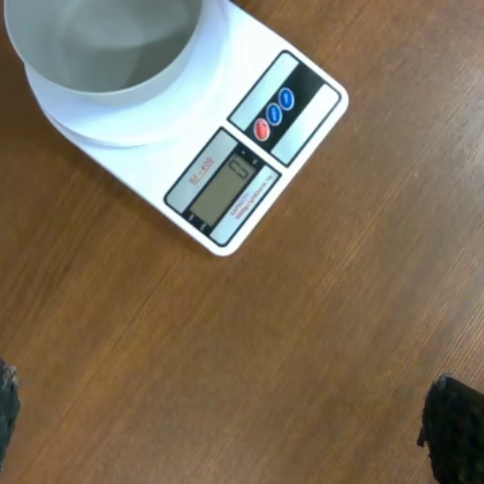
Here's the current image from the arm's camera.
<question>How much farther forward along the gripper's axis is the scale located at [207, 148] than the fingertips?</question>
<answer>~23.7 cm</answer>
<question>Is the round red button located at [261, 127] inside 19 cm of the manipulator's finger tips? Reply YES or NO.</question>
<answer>NO</answer>
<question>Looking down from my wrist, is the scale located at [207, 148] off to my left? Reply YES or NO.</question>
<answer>YES</answer>
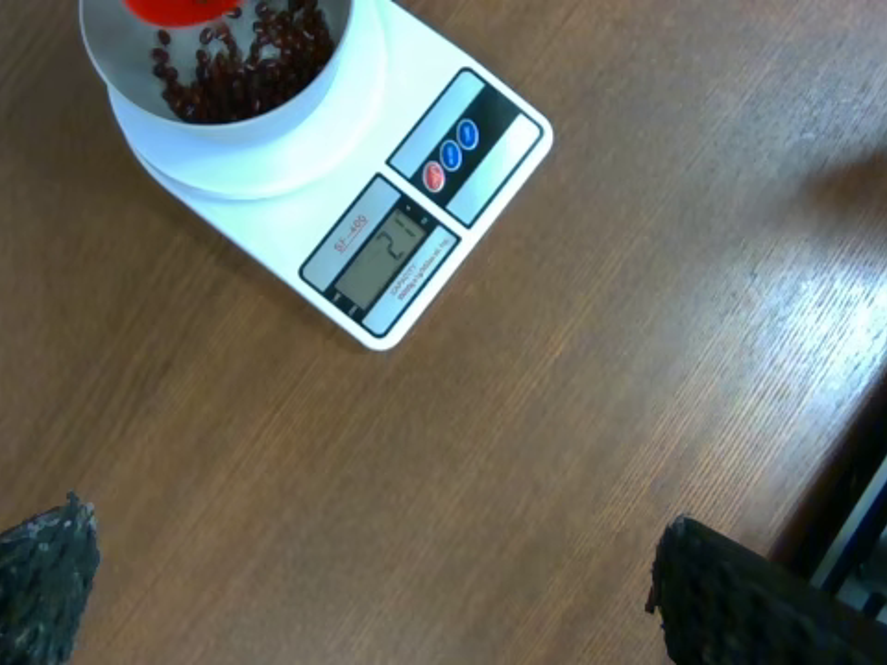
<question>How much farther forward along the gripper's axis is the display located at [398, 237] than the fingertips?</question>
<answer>~23.2 cm</answer>
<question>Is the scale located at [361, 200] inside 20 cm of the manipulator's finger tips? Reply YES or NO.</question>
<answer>NO</answer>
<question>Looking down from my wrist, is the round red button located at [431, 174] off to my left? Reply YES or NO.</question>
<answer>NO</answer>
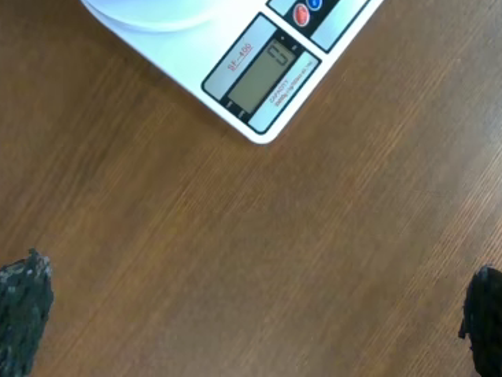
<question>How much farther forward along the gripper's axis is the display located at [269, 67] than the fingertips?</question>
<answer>~22.7 cm</answer>
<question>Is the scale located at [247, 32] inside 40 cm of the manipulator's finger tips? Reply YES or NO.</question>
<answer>YES</answer>
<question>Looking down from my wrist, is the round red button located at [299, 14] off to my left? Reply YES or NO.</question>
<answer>NO</answer>
